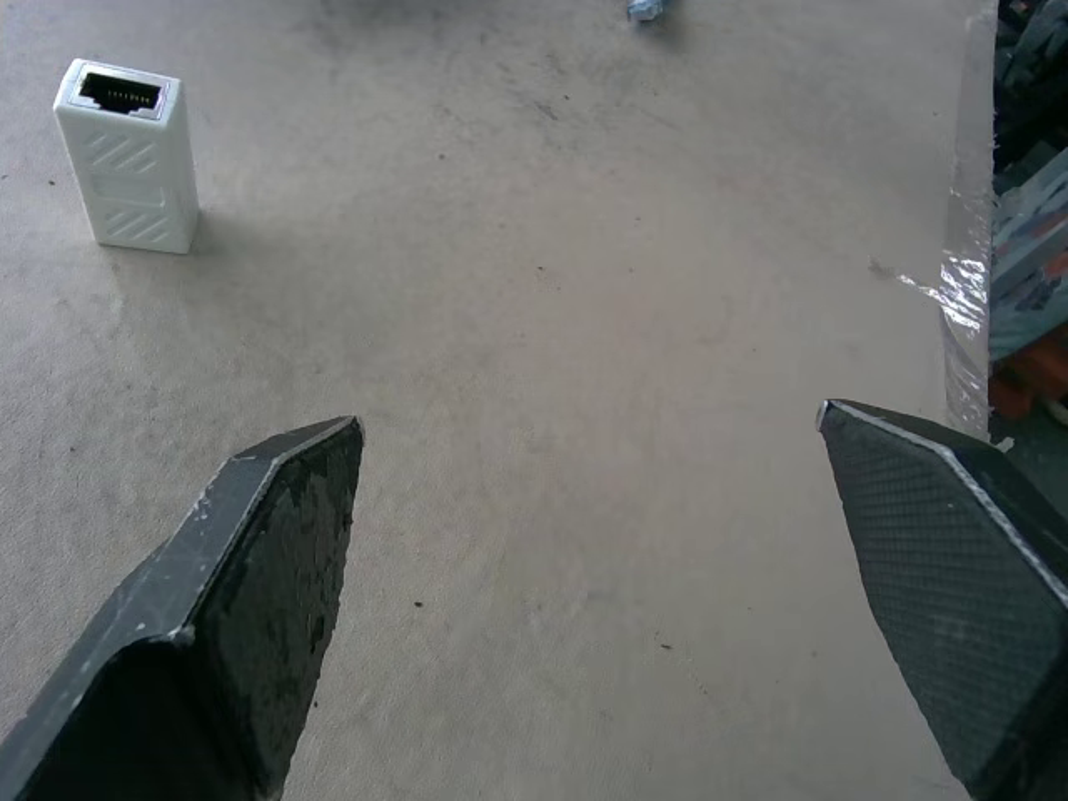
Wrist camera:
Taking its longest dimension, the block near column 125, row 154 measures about 40 mm.
